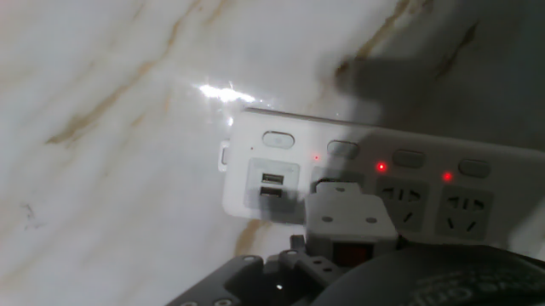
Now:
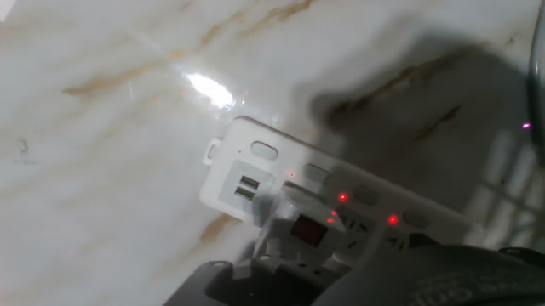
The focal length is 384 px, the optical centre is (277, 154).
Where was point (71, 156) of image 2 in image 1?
[76, 207]
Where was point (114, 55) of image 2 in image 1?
[84, 90]
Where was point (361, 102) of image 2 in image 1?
[362, 54]
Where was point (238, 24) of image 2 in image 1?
[199, 13]
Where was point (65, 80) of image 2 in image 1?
[46, 131]
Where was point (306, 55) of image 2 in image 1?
[285, 22]
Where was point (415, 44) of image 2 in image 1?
out of view
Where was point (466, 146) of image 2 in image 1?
[499, 65]
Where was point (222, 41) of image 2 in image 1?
[189, 37]
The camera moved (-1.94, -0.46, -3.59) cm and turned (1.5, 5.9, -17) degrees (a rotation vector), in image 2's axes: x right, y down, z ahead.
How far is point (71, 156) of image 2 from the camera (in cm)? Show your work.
Same point in image 1: (76, 207)
Lens distortion: small
Corrected for the turn = (76, 207) rotated by (-1.5, -5.9, 17) degrees = (14, 150)
Shift in x = 14 − 71 = -57 px
Pixels from centre = 14 − 277 = -263 px
Depth = (focal length × move right − pixels from centre × move ahead) ÷ shift = (384 × (-1.94) − (-263) × (-3.59)) ÷ (-57) = (-744.96 − 944.17) ÷ (-57) = -1689.13 ÷ (-57) = 29.6 cm
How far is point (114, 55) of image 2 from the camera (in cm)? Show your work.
Same point in image 1: (84, 90)
Lens distortion: small
Corrected for the turn = (84, 90) rotated by (-1.5, -5.9, 17) degrees = (61, 35)
Shift in x = 61 − 114 = -53 px
Pixels from centre = 61 − 277 = -216 px
Depth = (focal length × move right − pixels from centre × move ahead) ÷ shift = (384 × (-1.94) − (-216) × (-3.59)) ÷ (-53) = (-744.96 − 775.44) ÷ (-53) = -1520.4 ÷ (-53) = 28.7 cm
